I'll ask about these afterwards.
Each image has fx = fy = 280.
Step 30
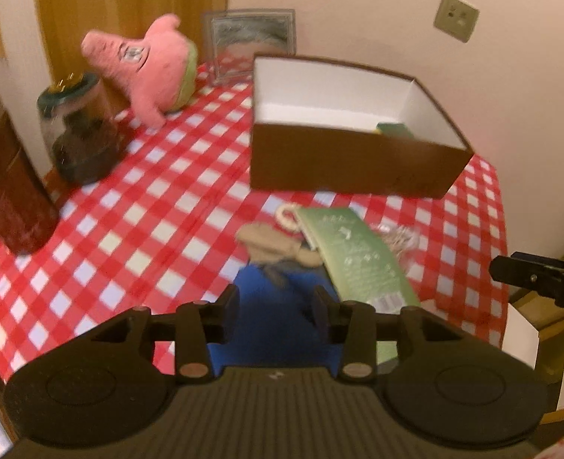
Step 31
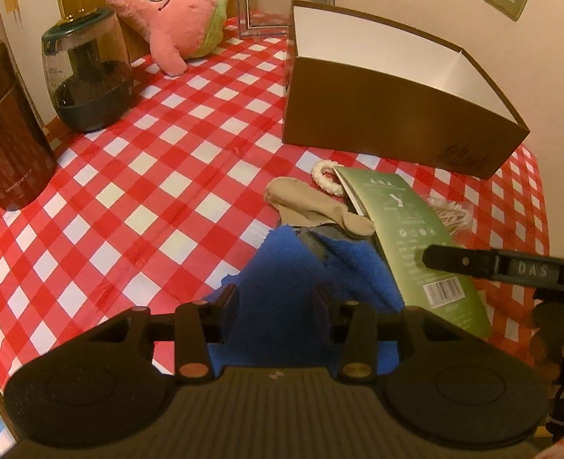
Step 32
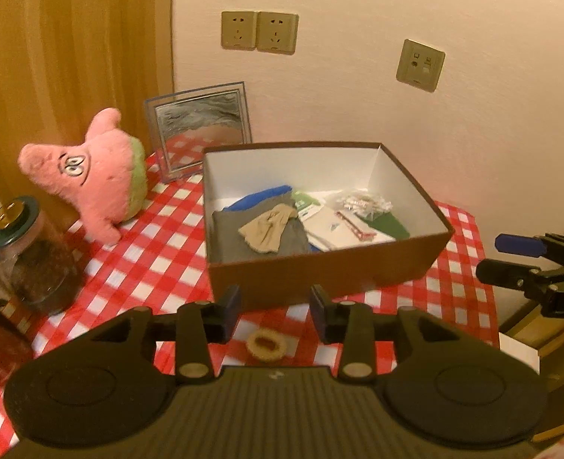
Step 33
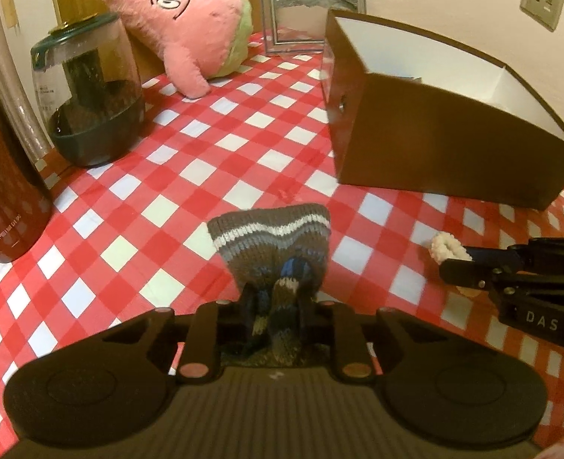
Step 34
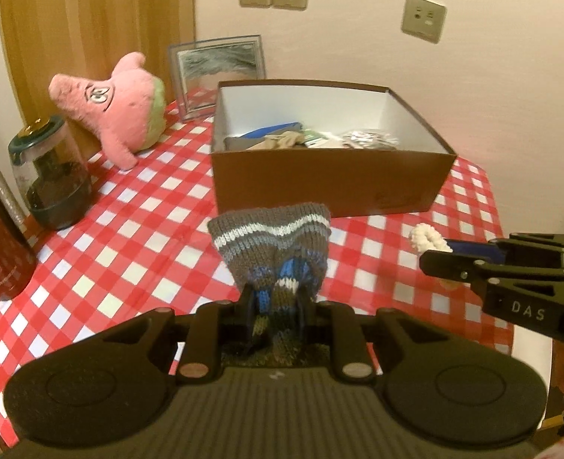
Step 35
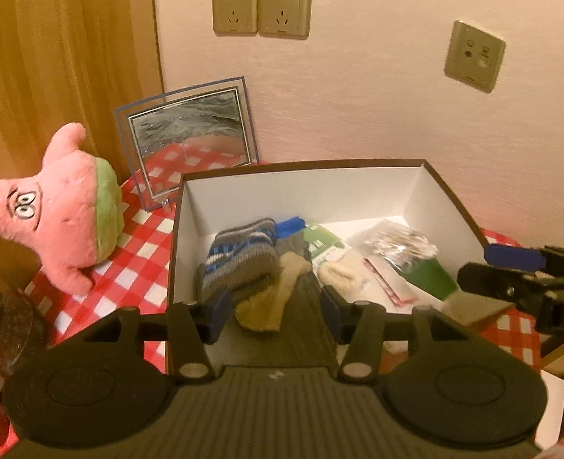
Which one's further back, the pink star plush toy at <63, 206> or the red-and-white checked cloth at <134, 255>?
Of the pink star plush toy at <63, 206> and the red-and-white checked cloth at <134, 255>, the more remote from the camera is the red-and-white checked cloth.

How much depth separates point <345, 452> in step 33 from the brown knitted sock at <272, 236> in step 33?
Seen from the camera, the brown knitted sock at <272, 236> in step 33 lies further off than point <345, 452> in step 33 by about 4.9 inches.

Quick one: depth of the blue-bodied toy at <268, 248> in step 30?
The blue-bodied toy at <268, 248> in step 30 has a depth from the camera of 11.4 inches.

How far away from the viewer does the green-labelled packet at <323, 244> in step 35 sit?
The distance from the camera to the green-labelled packet at <323, 244> in step 35 comes out to 14.6 inches.

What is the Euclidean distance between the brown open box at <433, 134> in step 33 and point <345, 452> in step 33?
Measured point to point, the brown open box at <433, 134> in step 33 and point <345, 452> in step 33 are 9.2 inches apart.

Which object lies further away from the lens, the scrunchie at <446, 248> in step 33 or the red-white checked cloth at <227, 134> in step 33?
In terms of distance to the camera, between the scrunchie at <446, 248> in step 33 and the red-white checked cloth at <227, 134> in step 33 the larger belongs to the red-white checked cloth.

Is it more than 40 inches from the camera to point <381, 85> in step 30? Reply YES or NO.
NO.

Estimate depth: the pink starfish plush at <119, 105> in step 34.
The camera is separated from the pink starfish plush at <119, 105> in step 34 by 14.9 inches.

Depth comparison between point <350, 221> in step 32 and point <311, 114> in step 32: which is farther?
Between point <350, 221> in step 32 and point <311, 114> in step 32, the greater distance from the camera belongs to point <311, 114> in step 32.

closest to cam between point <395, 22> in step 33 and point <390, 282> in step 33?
Between point <395, 22> in step 33 and point <390, 282> in step 33, the lens is nearest to point <390, 282> in step 33.

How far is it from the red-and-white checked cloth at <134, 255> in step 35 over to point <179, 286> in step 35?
A straight line from the red-and-white checked cloth at <134, 255> in step 35 to point <179, 286> in step 35 would be 7.2 inches long.

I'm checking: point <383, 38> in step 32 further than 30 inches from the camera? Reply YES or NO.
NO.

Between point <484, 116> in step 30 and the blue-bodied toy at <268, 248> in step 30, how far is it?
The blue-bodied toy at <268, 248> in step 30 and point <484, 116> in step 30 are 23.7 inches apart.

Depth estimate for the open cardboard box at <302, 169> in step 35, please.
The z-distance from the camera to the open cardboard box at <302, 169> in step 35 is 13.5 inches.

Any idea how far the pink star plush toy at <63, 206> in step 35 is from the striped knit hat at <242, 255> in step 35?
Going straight from the pink star plush toy at <63, 206> in step 35 to the striped knit hat at <242, 255> in step 35 covers 9.0 inches.

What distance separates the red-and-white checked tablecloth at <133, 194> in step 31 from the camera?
The depth of the red-and-white checked tablecloth at <133, 194> in step 31 is 10.6 inches.

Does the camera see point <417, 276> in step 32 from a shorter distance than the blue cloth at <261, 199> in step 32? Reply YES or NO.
YES.

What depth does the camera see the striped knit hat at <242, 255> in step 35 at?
The estimated depth of the striped knit hat at <242, 255> in step 35 from the camera is 11.4 inches.

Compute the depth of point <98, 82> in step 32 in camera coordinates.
The z-distance from the camera to point <98, 82> in step 32 is 15.0 inches.

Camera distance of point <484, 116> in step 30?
Seen from the camera, point <484, 116> in step 30 lies at a depth of 19.2 inches.

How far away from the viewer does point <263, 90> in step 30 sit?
The camera is separated from point <263, 90> in step 30 by 19.8 inches.

